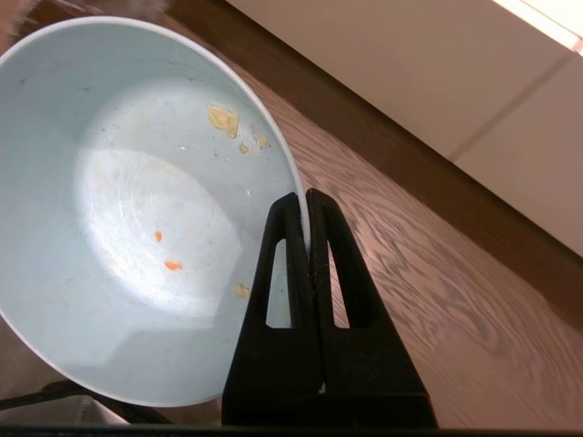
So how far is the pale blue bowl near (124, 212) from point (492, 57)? roughly 511 mm
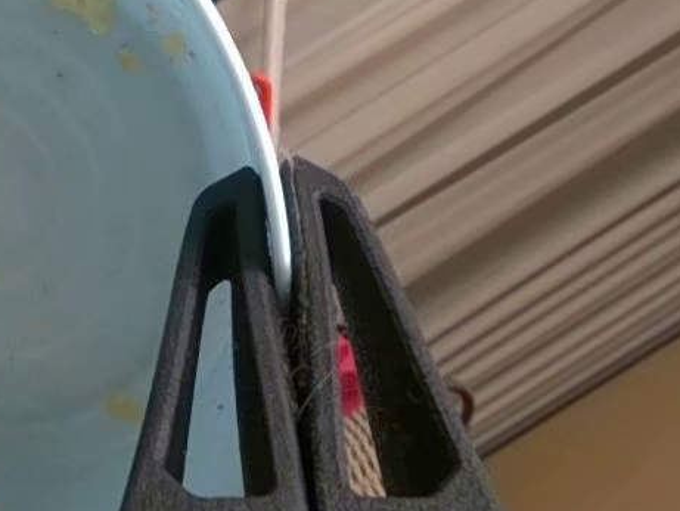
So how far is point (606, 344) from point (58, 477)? roughly 1687 mm
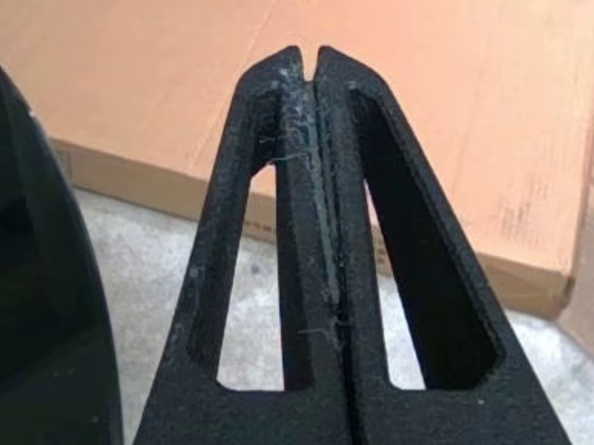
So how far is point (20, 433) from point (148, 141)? roughly 652 mm
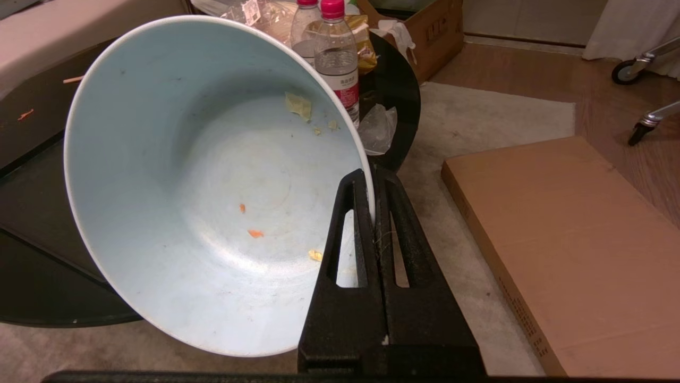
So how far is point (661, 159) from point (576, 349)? roughly 833 mm
